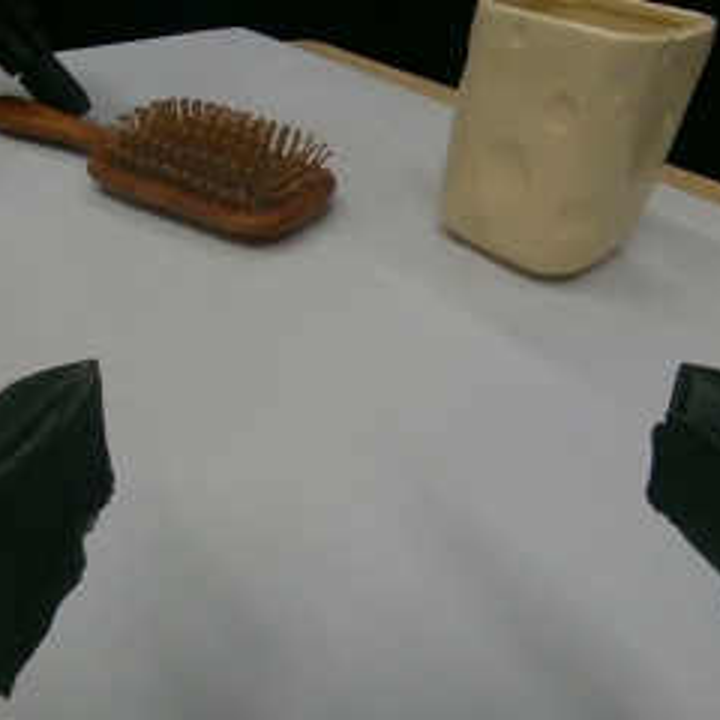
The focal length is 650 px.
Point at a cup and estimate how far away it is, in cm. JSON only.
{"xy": [583, 67], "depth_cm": 25.1}
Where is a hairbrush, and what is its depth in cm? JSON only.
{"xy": [190, 157], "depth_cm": 33.0}
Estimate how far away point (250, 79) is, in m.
0.536
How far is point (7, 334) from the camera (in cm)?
25.9
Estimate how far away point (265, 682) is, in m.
0.159
